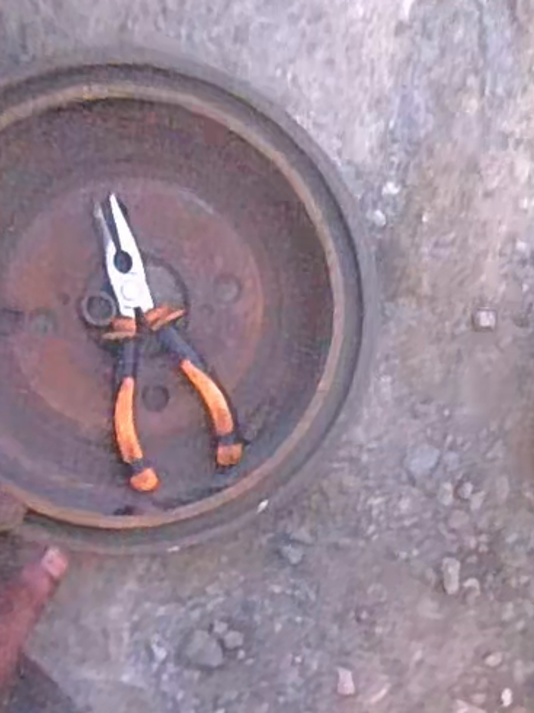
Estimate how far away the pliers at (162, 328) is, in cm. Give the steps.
Edge pixels: (110, 193), (151, 490)
True size across the view ≈ 15.5 cm
Size in pixels = √((151 - 110)² + (490 - 193)²) = 300 px
Focal length ≈ 890 px
Depth = focal length · true size / size in pixels = 890 · 15.5 / 300 = 46.0 cm
